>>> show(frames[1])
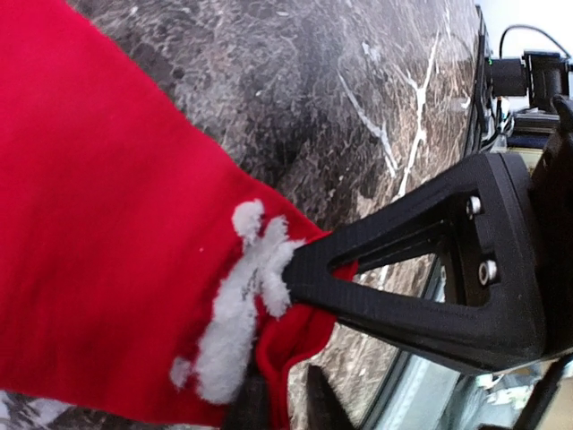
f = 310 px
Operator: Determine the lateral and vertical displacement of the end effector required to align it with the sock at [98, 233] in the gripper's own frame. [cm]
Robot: 4.1 cm left and 5.7 cm up in the gripper's own frame.
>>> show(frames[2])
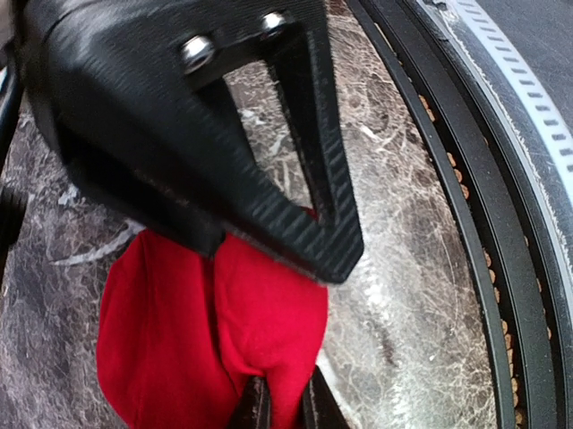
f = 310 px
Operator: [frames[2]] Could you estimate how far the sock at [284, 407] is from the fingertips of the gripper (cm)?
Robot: 2.0 cm in a straight line.
